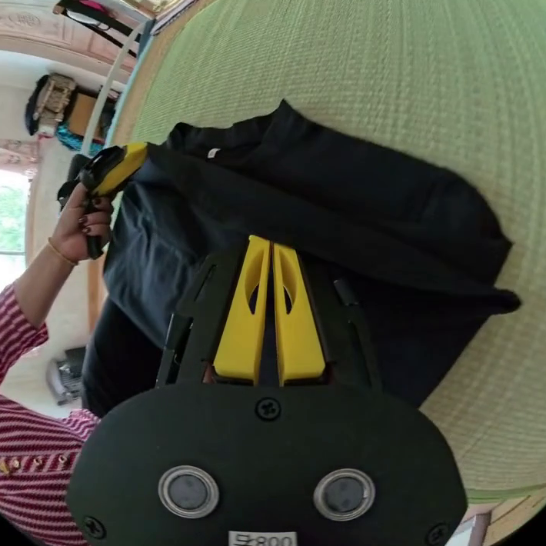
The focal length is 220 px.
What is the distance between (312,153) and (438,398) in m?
0.28

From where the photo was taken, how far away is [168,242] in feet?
1.15

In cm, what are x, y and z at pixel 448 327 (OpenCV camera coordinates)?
(14.2, 5.0, 14.2)

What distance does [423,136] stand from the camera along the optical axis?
15.1 centimetres

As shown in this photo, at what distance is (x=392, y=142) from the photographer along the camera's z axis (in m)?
0.17

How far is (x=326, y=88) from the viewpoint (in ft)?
0.64

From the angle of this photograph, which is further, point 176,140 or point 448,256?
point 176,140

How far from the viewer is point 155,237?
0.37 metres

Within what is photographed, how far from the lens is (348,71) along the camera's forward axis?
6.92 inches

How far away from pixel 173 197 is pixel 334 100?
29.2 centimetres

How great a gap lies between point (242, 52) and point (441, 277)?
45.9 cm

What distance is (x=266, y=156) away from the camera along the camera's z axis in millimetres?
234

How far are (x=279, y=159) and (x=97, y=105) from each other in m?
1.08

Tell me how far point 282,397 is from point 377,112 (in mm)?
253

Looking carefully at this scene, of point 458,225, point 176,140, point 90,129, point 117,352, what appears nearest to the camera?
point 458,225

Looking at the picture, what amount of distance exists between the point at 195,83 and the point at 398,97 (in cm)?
42.1

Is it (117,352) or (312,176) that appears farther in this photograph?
(117,352)

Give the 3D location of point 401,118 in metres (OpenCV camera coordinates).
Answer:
(0.131, -0.149, 0.158)

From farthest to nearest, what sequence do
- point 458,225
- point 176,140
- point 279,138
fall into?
point 176,140, point 279,138, point 458,225

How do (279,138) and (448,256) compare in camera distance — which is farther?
(279,138)

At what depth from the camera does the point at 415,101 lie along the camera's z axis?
0.14m

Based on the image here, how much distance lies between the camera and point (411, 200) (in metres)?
0.15

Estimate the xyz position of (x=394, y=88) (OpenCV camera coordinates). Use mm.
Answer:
(132, -190, 153)
